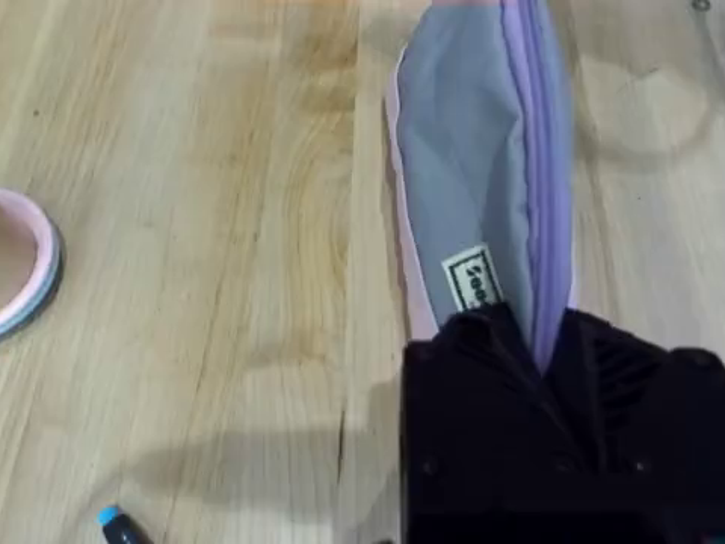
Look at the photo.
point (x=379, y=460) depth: 9 inches
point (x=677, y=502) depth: 3 inches
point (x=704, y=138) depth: 12 inches
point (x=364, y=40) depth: 13 inches
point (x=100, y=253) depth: 11 inches
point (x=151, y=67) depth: 13 inches
